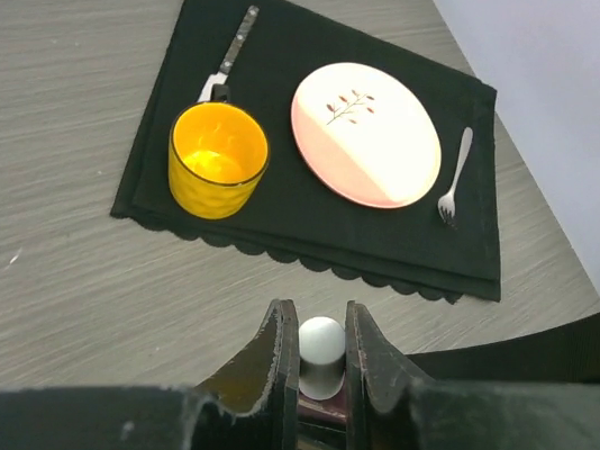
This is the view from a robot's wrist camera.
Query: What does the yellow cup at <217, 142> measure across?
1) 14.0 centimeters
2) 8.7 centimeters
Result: 2
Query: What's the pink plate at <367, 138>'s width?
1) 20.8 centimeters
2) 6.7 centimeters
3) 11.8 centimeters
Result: 1
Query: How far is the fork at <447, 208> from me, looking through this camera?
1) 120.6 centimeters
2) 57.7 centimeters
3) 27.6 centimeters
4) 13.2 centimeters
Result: 2
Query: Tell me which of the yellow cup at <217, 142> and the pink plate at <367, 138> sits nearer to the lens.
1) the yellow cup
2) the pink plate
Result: 1
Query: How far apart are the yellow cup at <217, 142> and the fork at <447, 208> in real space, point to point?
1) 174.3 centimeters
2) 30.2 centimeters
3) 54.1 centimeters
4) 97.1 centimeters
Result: 2
